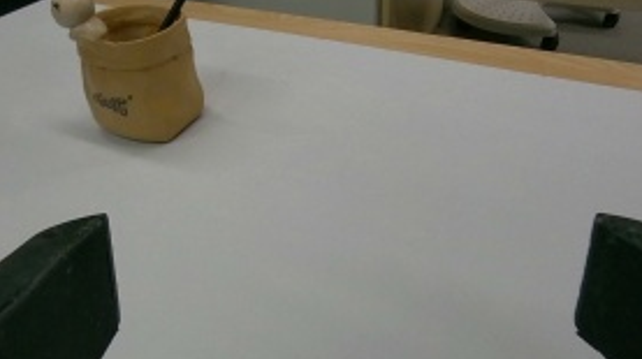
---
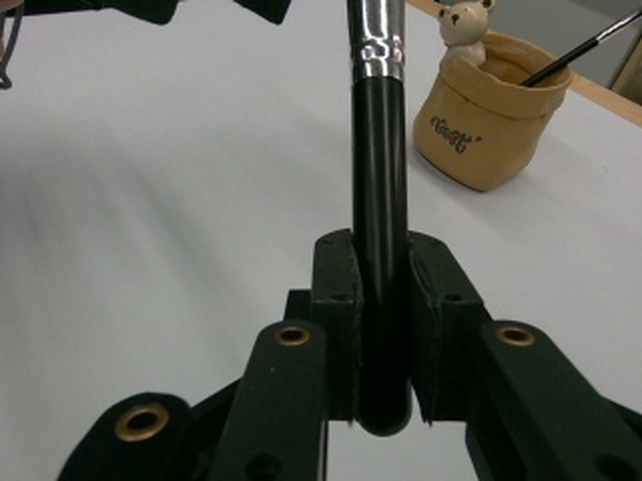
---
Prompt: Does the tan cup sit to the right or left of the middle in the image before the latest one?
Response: left

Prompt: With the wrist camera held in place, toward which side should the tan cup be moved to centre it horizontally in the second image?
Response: left

